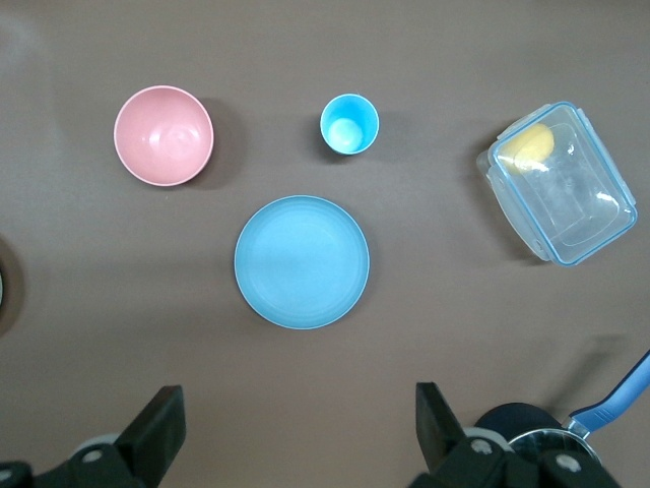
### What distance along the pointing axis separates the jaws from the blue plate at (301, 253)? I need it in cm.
about 44.0 centimetres

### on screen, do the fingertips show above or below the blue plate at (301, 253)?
below

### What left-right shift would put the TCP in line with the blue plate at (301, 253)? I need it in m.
left: 0.025 metres

